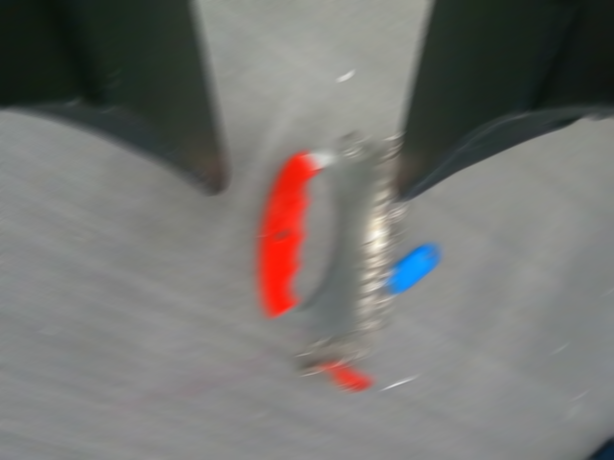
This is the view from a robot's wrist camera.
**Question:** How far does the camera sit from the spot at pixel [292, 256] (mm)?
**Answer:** approx. 268 millimeters

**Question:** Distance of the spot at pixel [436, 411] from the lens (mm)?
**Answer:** approx. 312 millimeters

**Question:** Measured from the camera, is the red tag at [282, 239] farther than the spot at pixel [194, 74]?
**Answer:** yes

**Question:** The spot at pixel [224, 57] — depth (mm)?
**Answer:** approx. 245 millimeters

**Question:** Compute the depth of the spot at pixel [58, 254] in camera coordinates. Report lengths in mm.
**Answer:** approx. 233 millimeters

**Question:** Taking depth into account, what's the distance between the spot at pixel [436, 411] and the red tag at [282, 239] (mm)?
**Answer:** approx. 199 millimeters

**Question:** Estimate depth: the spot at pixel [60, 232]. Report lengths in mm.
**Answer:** approx. 232 millimeters

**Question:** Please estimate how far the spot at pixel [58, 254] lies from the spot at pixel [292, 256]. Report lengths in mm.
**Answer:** approx. 150 millimeters

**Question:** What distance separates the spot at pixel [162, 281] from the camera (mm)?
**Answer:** approx. 249 millimeters

